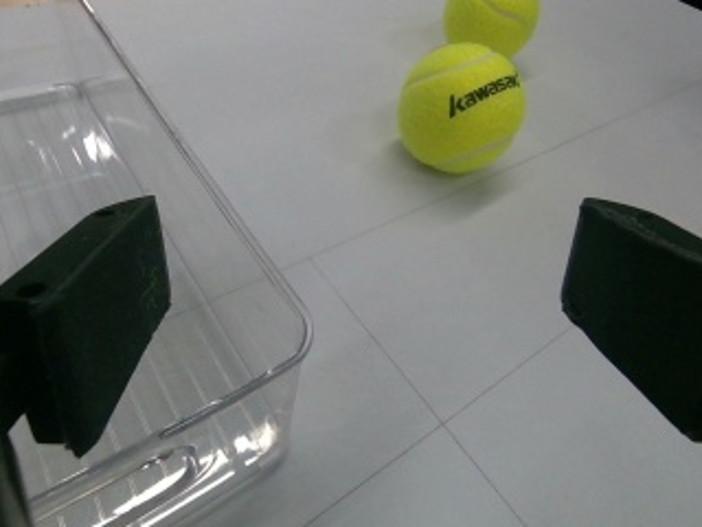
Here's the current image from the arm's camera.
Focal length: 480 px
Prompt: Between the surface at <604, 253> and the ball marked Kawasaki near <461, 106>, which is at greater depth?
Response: The ball marked Kawasaki near <461, 106>

